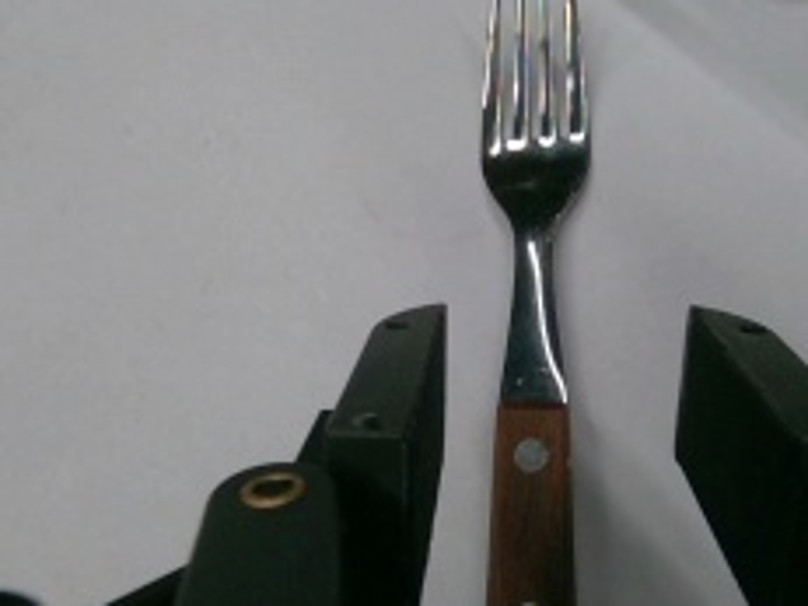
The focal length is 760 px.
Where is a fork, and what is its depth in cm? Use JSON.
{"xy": [533, 159], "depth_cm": 16.7}
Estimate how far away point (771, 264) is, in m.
0.15
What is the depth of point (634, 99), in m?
0.17
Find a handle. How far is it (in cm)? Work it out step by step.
Location: (533, 576)
Edge pixels: (491, 565), (571, 565)
Size in pixels = 571 - 491 = 80 px
Physical size ≈ 1.3 cm
Depth = focal length × physical size / size in pixels = 760 × 1.3 / 80 = 12.3 cm
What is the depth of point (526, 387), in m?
0.14
